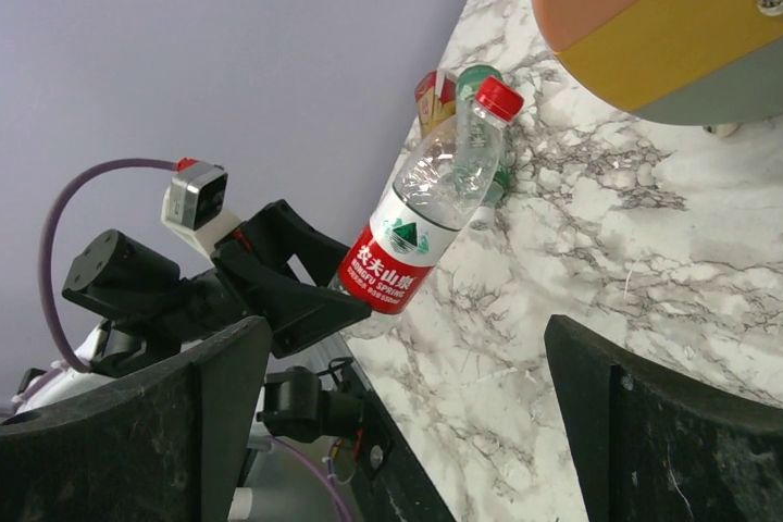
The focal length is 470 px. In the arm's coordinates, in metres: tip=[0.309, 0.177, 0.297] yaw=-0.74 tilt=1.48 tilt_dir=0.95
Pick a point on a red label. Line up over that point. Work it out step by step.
Red label: at (383, 282)
Going straight down, the gripper lands at: (765, 428)
Offset right in the picture ≈ -0.156 m
Offset up in the picture ≈ 0.112 m
Picture right, in the arm's axes = (cos(yaw), sin(yaw)) = (cos(-0.74), sin(-0.74)) = (0.738, -0.674)
Picture up, in the arm's axes = (-sin(yaw), cos(yaw)) = (0.674, 0.738)
Move = offset right × picture right + offset up × picture up = -0.156 × (0.738, -0.674) + 0.112 × (0.674, 0.738) = (-0.040, 0.188) m
New position = tip + move = (0.309, 0.177) + (-0.040, 0.188) = (0.269, 0.365) m
Distance to move = √((-0.040)² + 0.188²) = 0.192 m
Lined up already (within 0.02 m)? 0.192 ≥ 0.02, so no
